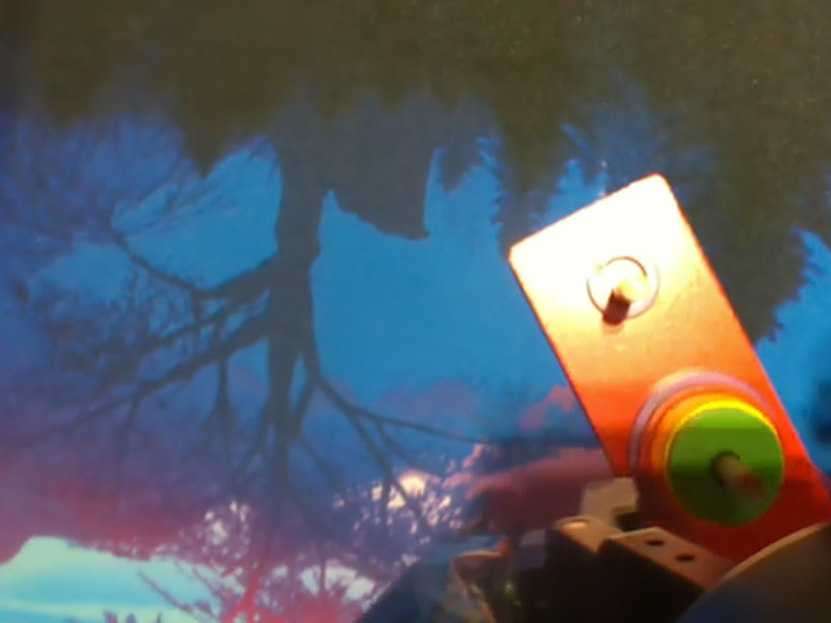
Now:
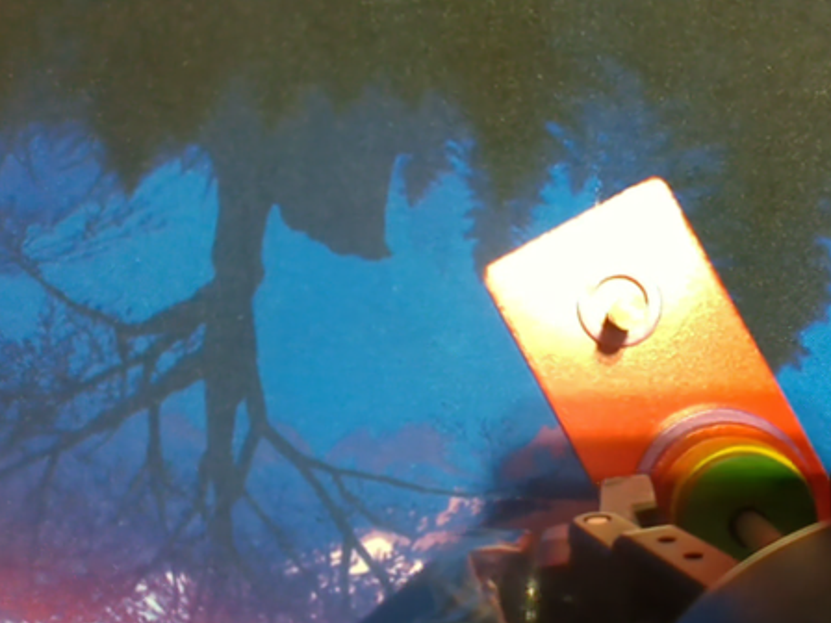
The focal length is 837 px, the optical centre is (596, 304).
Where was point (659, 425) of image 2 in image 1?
[654, 385]
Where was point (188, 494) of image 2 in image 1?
[252, 435]
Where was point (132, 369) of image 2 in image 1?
[204, 328]
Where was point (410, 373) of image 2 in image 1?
[443, 337]
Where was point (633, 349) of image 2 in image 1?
[634, 320]
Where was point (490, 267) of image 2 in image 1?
[513, 248]
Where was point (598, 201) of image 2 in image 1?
[606, 192]
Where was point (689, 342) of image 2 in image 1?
[681, 315]
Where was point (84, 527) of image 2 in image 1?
[162, 462]
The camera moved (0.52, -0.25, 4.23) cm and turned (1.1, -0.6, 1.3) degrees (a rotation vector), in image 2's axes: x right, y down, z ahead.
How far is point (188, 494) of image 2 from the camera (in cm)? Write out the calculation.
Match in image 1: (252, 435)
Lens distortion: small
With the camera's turn undone = (252, 435) rotated by (-1.1, 0.6, -1.3) degrees = (264, 459)
Disparity in x = 264 − 188 = 76 px
Pixels from centre = 264 − 596 = -332 px
Depth = (focal length × move right − pixels from centre × move ahead) / disparity = (837 × 0.52 − (-332) × 4.23) / 76 = (435.24 − (-1404.36)) / 76 = 1839.6 / 76 = 24.2 cm
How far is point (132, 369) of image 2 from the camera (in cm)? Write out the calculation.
Match in image 1: (204, 328)
Lens distortion: small
With the camera's turn undone = (204, 328) rotated by (-1.1, 0.6, -1.3) degrees = (215, 353)
Disparity in x = 215 − 132 = 83 px
Pixels from centre = 215 − 596 = -381 px
Depth = (focal length × move right − pixels from centre × move ahead) / disparity = (837 × 0.52 − (-381) × 4.23) / 83 = (435.24 − (-1611.63)) / 83 = 2046.87 / 83 = 24.7 cm
